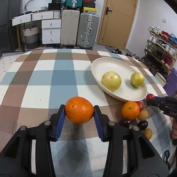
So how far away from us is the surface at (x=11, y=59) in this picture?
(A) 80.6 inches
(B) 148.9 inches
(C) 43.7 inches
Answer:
(C)
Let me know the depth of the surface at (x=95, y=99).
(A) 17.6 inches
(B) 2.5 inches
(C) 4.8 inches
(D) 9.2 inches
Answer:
(D)
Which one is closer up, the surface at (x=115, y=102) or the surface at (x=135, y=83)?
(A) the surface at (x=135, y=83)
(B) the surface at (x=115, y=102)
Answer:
(B)
